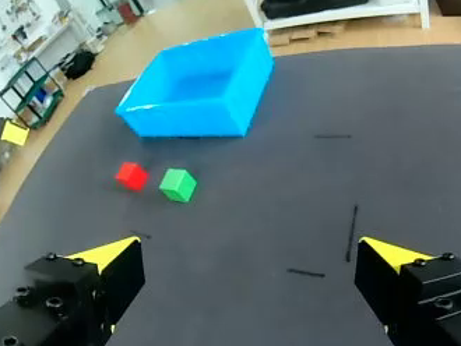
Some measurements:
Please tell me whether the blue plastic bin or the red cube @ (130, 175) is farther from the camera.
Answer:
blue plastic bin
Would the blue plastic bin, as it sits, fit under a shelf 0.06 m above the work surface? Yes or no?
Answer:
no
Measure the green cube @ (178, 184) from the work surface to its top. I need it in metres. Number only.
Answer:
0.028
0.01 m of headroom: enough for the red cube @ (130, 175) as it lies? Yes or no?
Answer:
no
